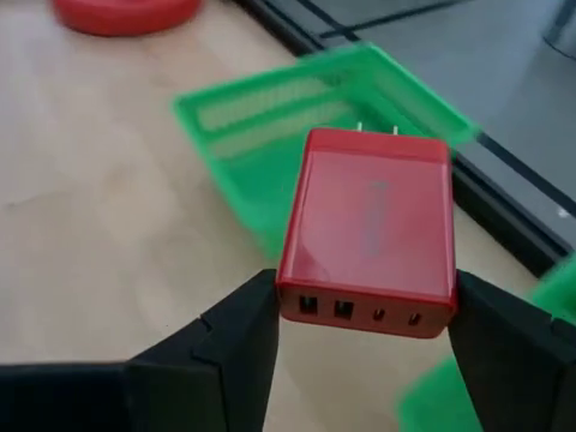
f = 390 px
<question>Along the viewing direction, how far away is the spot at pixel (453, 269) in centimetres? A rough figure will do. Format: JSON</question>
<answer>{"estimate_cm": 10}</answer>
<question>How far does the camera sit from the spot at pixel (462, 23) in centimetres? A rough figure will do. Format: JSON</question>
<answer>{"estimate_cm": 216}</answer>
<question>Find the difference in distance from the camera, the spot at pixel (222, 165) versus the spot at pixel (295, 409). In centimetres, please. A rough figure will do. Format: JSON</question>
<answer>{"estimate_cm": 8}</answer>
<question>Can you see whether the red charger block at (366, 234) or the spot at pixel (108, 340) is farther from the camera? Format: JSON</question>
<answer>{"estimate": "spot at pixel (108, 340)"}</answer>
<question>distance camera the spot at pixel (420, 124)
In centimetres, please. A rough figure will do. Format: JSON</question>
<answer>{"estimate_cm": 25}</answer>
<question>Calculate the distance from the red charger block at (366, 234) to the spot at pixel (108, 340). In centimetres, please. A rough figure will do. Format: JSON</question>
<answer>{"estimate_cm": 17}</answer>
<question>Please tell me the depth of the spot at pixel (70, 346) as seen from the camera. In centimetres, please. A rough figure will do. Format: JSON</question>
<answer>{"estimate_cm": 21}</answer>
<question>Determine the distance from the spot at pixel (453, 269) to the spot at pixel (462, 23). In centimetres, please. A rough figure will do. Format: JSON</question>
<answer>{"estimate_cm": 254}</answer>
